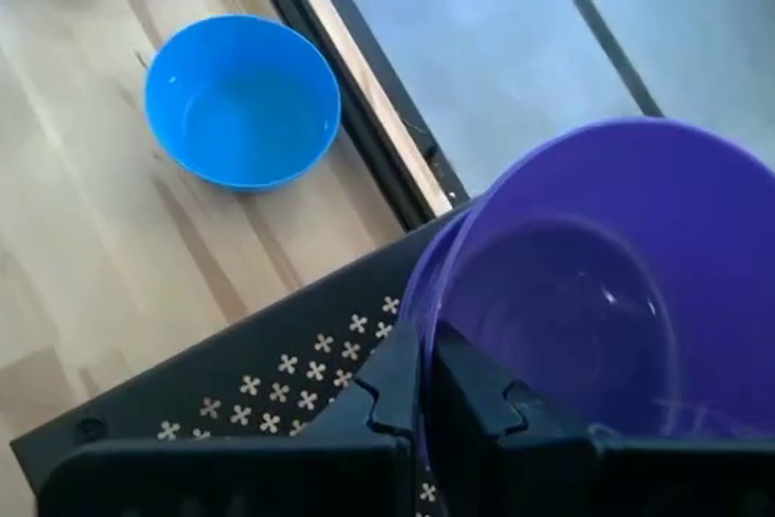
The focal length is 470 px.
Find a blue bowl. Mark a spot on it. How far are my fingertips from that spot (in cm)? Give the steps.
Where the fingertips would meet: pixel (424, 337), depth: about 10.9 cm
Blue bowl: pixel (243, 92), depth: about 33.3 cm
Ahead = object depth - fingertip depth = 33.3 - 10.9 = 22.4 cm
Right of the fingertips: about -10.9 cm
Down from the fingertips: about -13.8 cm
Distance = sqrt(ahead^2 + right^2 + down^2) = sqrt(22.4^2 + (-10.9)^2 + (-13.8)^2) = 28.5 cm
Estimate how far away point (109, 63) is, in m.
0.321
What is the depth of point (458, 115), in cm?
142.7
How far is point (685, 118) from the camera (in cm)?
158.0
